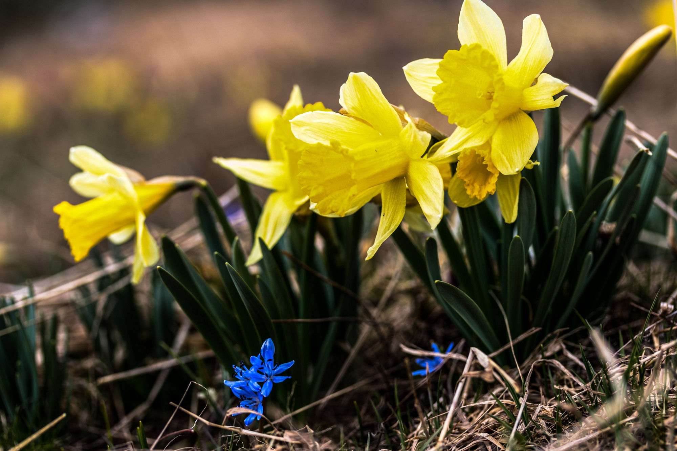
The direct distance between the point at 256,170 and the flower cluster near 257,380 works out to 89 mm.
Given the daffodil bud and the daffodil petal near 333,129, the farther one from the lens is the daffodil bud.
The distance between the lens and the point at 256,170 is 250 mm.
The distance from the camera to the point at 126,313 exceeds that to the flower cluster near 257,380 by 100 mm.
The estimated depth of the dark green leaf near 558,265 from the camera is 220 mm.
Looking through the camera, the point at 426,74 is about 208 mm away.
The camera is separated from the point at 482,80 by 196 mm.
